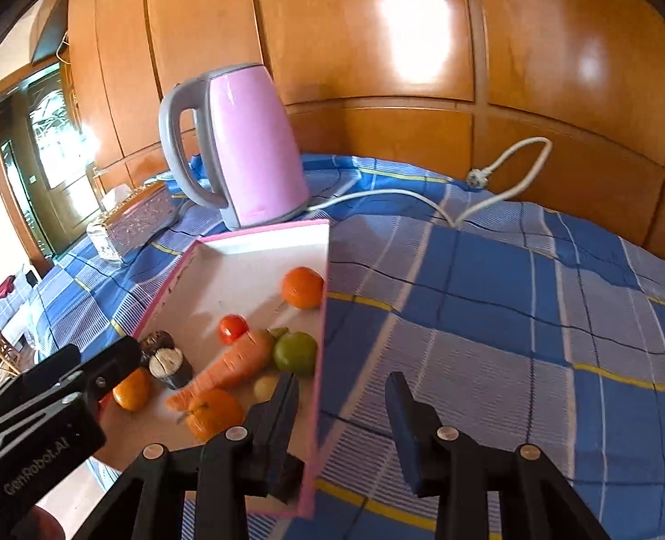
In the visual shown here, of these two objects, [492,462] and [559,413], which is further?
[559,413]

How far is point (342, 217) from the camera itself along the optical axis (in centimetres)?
40.0

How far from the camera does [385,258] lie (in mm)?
313

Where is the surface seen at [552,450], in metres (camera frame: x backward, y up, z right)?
(-0.122, -0.120, 0.154)

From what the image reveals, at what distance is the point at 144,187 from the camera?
0.463 m

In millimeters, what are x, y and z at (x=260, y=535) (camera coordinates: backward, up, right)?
(-110, -156, -46)

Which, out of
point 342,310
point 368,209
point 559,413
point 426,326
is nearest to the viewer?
point 559,413

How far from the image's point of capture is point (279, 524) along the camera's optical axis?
4.58 inches

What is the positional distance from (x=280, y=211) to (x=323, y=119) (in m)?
0.234

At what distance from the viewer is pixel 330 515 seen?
0.394 feet

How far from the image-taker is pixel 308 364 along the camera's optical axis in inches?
7.36

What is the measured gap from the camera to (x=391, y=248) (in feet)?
1.074

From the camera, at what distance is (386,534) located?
0.349 feet

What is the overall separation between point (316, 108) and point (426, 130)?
8.12 inches

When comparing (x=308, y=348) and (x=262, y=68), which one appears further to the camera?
(x=262, y=68)

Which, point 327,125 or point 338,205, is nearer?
point 338,205

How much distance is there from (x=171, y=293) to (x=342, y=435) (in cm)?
24.7

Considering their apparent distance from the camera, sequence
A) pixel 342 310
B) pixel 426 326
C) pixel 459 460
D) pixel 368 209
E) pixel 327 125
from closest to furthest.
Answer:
1. pixel 459 460
2. pixel 426 326
3. pixel 342 310
4. pixel 368 209
5. pixel 327 125

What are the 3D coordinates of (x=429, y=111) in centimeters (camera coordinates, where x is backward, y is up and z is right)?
(-40.0, 26.7, 15.6)

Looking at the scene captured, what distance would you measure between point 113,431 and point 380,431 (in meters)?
0.223

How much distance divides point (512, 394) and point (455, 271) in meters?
0.149

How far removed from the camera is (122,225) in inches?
15.99

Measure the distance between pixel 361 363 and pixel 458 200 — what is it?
1.095ft
